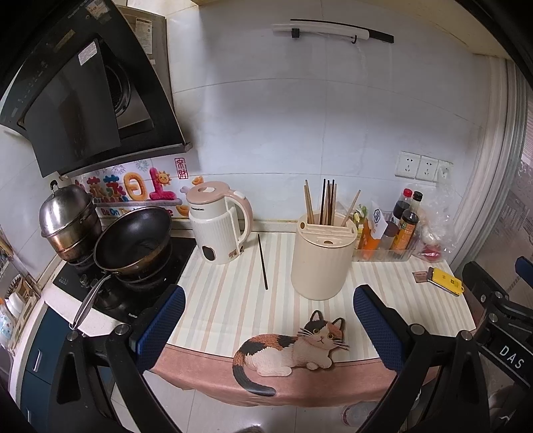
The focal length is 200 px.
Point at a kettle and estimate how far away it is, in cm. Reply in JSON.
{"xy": [218, 221], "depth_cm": 58.7}
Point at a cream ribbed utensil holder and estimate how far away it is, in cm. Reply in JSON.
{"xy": [321, 263], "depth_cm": 45.7}
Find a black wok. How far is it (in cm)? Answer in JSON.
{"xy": [133, 239], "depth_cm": 64.3}
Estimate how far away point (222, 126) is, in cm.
57.4
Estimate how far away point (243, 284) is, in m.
0.612
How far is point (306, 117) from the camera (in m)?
0.534
